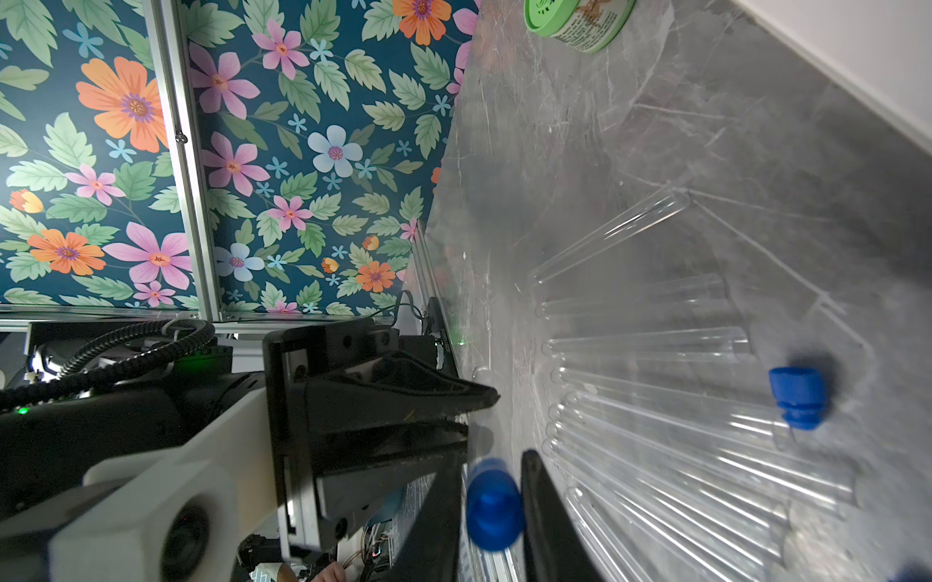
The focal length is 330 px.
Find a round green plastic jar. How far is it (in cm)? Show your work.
Position in the image: (584, 23)
Endpoints: (526, 26), (622, 26)
Span in the image = 622 - 526 = 96 px
Physical span ≈ 6.6 cm
Depth = focal length × physical span / span in the image = 330 × 6.6 / 96 = 22.7 cm
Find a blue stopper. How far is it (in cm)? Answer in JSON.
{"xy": [797, 386], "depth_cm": 12.7}
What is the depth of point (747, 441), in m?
0.147
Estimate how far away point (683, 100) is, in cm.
18.6
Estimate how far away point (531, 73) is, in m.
0.333
